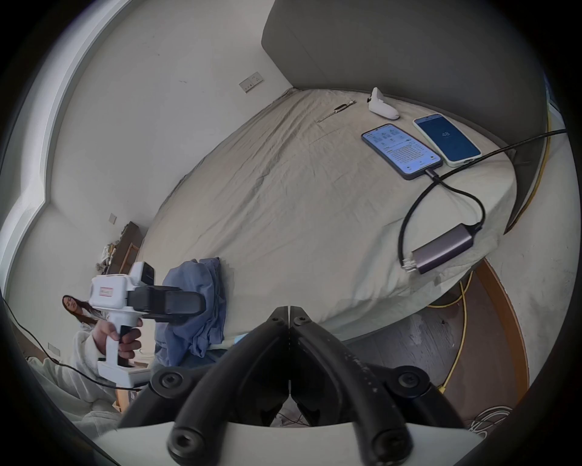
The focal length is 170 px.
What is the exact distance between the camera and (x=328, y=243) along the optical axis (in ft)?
0.737

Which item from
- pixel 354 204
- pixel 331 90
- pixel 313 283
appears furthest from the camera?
pixel 331 90

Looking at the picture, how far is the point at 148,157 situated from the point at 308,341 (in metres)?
1.872

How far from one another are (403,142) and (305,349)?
0.330 m

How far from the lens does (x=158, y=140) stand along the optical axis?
1067mm

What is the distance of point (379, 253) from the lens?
17.8 centimetres

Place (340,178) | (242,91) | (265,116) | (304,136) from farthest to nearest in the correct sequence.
(242,91), (265,116), (304,136), (340,178)

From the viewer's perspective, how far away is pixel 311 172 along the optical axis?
0.326m

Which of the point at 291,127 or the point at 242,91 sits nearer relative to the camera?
the point at 291,127

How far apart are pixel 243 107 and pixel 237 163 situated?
0.905m

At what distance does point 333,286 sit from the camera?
18.9 cm

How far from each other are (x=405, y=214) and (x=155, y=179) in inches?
76.15

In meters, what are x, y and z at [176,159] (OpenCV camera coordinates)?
(-1.052, -0.676, 1.256)

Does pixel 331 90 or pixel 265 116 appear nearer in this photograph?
pixel 331 90

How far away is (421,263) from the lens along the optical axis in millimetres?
132

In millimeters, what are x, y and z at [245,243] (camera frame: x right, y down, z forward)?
(-88, 19, 324)

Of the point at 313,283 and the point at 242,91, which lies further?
the point at 242,91

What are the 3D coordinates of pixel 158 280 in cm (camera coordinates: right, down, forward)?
(-53.3, 18.7, 53.9)

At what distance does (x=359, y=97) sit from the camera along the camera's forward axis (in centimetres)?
41.6

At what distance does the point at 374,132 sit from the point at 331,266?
0.285 meters

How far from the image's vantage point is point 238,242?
33.8cm

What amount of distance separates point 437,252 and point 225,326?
0.308 meters

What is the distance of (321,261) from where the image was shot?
0.217 meters
